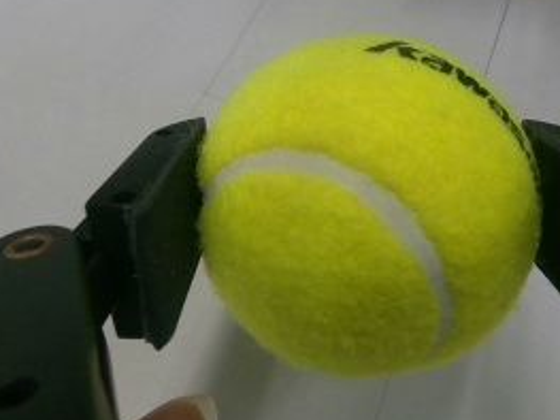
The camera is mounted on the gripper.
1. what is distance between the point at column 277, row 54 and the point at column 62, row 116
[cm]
7.7
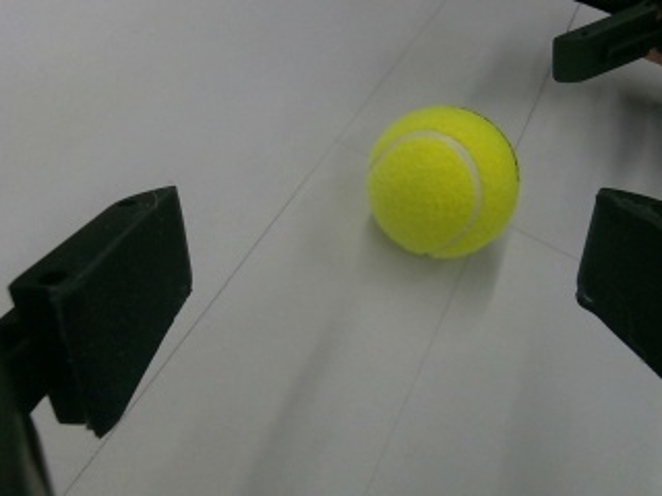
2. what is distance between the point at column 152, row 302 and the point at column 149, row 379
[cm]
10.8
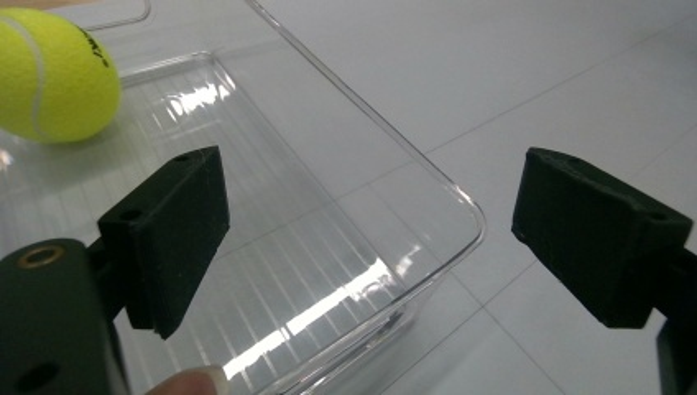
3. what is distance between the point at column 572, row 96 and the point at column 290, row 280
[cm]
27.7
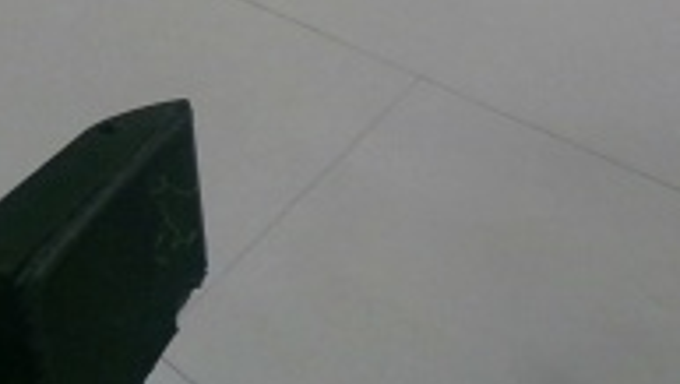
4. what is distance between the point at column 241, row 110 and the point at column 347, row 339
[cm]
7.6
